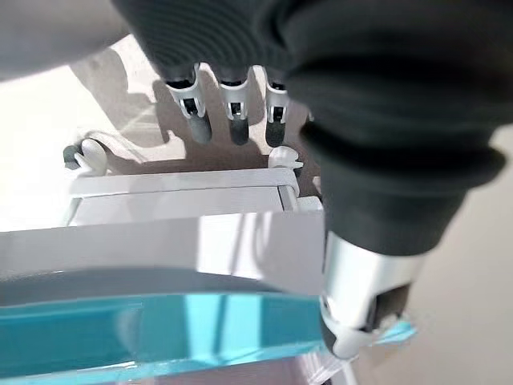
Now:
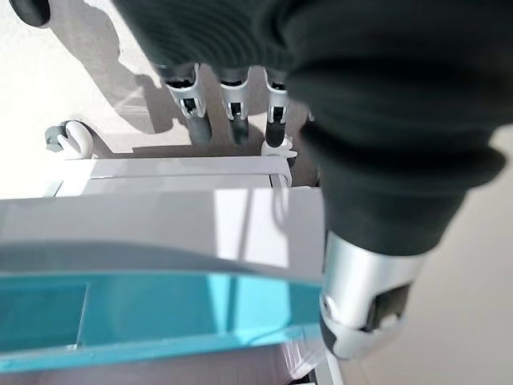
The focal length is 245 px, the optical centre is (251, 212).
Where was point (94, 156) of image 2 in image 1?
[108, 172]
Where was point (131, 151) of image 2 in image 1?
[144, 165]
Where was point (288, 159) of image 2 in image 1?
[294, 169]
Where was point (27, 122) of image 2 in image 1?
[44, 140]
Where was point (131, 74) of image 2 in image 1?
[143, 93]
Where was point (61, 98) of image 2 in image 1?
[76, 117]
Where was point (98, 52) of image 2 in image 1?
[112, 74]
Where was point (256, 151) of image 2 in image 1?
[263, 163]
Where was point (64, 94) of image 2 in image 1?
[79, 113]
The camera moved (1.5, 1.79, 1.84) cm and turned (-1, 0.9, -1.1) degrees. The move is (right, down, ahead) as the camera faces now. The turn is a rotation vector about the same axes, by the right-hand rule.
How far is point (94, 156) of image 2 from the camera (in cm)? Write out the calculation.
Same point in image 1: (108, 172)
Lens distortion: small
With the camera's turn undone = (108, 172) rotated by (1, -0.9, 1.1) degrees = (103, 164)
Shift in x = 103 − 94 = 9 px, too small to triangulate
Depth by eye ≈ 77.9 cm
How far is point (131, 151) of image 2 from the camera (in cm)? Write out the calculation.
Same point in image 1: (144, 165)
Lens distortion: small
With the camera's turn undone = (144, 165) rotated by (1, -0.9, 1.1) degrees = (140, 158)
Shift in x = 140 − 131 = 9 px, too small to triangulate
Depth by eye ≈ 77.6 cm
